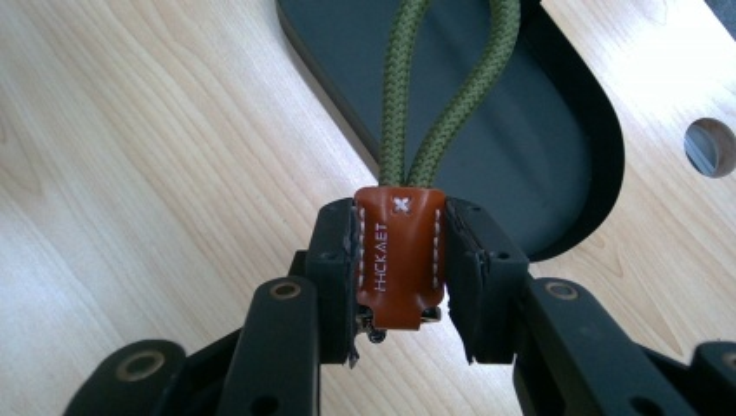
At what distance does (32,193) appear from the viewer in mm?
230

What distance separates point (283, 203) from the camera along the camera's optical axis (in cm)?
24.9

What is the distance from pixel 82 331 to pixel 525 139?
317 millimetres

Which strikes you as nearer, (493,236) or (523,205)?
(493,236)

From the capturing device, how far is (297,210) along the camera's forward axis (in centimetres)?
25.0

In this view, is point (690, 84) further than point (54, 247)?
Yes

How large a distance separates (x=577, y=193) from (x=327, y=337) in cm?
26.1

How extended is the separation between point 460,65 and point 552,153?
0.095 meters

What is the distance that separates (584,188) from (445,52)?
0.472 ft

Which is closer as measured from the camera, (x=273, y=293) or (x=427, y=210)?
(x=273, y=293)

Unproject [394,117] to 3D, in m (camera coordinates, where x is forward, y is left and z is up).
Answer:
(0.097, -0.007, 0.023)

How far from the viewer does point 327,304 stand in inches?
2.99

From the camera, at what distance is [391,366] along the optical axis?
0.246 m

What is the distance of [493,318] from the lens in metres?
0.077

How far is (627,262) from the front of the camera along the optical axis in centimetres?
27.8

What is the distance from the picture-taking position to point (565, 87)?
0.279 metres

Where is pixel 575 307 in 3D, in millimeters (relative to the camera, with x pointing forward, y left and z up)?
(64, -36, -17)

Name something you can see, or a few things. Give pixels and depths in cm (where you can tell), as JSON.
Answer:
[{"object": "wooden table", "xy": [131, 174], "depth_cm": 23.9}, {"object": "dark oval tray", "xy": [592, 141], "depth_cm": 28.0}, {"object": "green cord", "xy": [460, 106]}]
